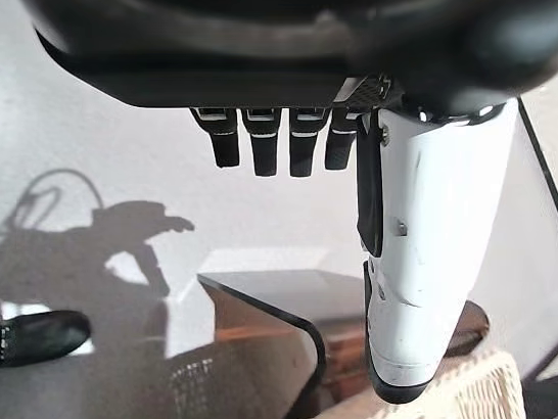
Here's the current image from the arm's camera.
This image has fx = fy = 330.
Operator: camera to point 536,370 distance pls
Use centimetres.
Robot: Maybe 118.9 centimetres.
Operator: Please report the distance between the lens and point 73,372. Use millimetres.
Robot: Roughly 486 millimetres.
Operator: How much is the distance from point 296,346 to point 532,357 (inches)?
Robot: Approximately 41.7 inches.
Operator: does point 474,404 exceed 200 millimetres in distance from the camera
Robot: Yes
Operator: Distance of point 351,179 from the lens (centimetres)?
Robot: Maybe 86.3 centimetres.
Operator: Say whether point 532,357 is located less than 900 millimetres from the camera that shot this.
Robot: No
